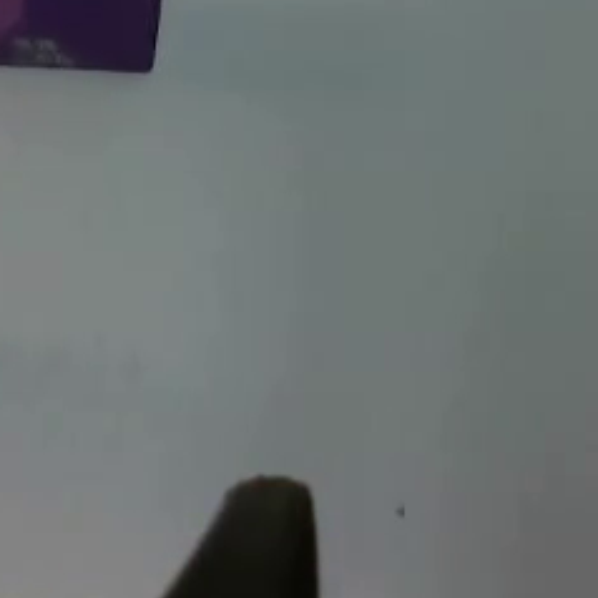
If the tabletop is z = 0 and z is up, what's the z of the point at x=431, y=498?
Approximately 0.000 meters.

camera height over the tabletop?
Approximately 0.382 meters.

